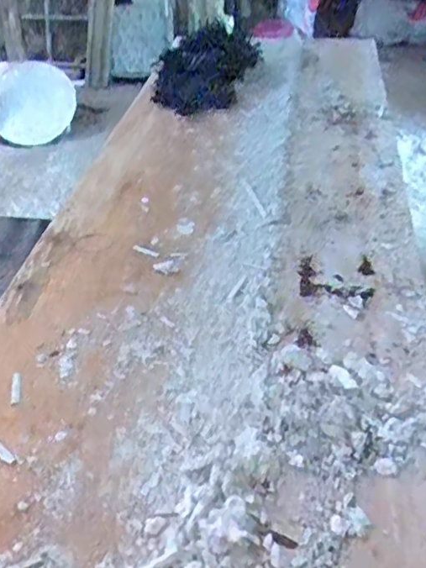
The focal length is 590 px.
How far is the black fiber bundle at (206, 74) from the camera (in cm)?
143.7
